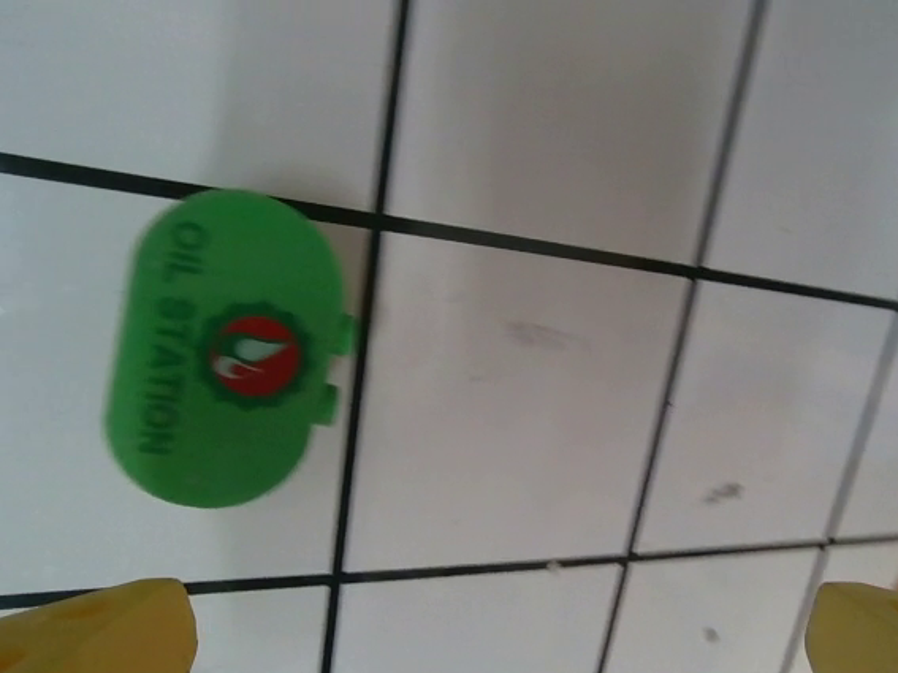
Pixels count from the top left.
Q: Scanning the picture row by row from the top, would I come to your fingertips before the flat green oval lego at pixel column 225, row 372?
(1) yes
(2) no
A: (2) no
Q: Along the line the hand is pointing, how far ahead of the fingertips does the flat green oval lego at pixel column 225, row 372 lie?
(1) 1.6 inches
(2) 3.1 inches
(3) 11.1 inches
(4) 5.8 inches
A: (1) 1.6 inches
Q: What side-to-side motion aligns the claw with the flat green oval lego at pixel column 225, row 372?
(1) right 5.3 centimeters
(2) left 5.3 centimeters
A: (2) left 5.3 centimeters
